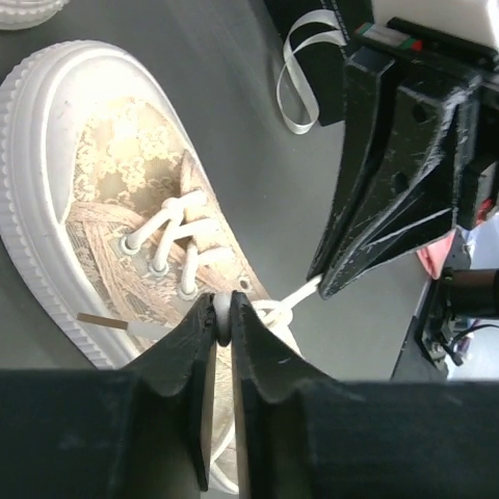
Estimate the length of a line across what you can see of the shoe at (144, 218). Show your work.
Actual span ≈ 10.1 cm
Endpoints: (40, 301), (204, 172)
Span in the image = √((204 − 40)² + (301 − 172)²) = 209 px
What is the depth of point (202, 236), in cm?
19.1
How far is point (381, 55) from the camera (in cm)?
16.4
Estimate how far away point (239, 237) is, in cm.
29.0
